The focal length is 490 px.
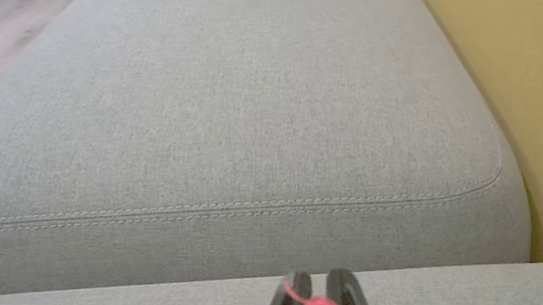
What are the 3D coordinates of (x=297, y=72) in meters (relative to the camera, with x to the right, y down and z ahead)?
(0.025, -0.075, 0.489)

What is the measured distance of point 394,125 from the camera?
1.361 ft

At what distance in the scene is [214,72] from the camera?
495 mm

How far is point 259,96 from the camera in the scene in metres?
0.45

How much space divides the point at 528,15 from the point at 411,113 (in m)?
0.14

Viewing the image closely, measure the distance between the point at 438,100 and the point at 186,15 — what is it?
326mm

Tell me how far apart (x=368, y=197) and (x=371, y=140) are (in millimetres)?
55

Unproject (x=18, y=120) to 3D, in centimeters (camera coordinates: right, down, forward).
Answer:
(-22.3, -2.7, 46.4)

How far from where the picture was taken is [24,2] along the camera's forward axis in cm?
215.0

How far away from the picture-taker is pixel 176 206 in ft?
1.23

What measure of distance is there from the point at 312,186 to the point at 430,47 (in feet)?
0.89

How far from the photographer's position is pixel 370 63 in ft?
1.66

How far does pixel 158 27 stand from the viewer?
1.974 ft

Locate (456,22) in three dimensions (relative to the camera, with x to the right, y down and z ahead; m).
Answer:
(0.238, -0.165, 0.650)

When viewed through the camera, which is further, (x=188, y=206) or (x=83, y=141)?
(x=83, y=141)

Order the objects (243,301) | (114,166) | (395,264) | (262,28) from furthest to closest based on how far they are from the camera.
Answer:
(262,28) → (114,166) → (395,264) → (243,301)

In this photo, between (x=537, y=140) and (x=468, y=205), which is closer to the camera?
(x=468, y=205)

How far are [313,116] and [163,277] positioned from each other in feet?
0.59

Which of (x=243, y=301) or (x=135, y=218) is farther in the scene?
(x=135, y=218)

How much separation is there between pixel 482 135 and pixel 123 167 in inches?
11.77

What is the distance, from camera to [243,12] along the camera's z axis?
2.062ft

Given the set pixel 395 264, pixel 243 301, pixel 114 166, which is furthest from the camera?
pixel 114 166

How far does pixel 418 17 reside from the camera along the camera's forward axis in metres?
0.63
